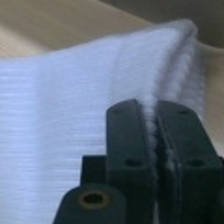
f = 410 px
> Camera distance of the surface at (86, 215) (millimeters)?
Around 63 millimeters
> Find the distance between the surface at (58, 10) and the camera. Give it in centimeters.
Around 18.1 centimeters
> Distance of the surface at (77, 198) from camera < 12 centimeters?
Yep
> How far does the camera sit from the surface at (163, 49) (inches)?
Around 4.2 inches
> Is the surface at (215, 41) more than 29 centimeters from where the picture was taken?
Nope
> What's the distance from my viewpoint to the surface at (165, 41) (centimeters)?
Around 10.8 centimeters
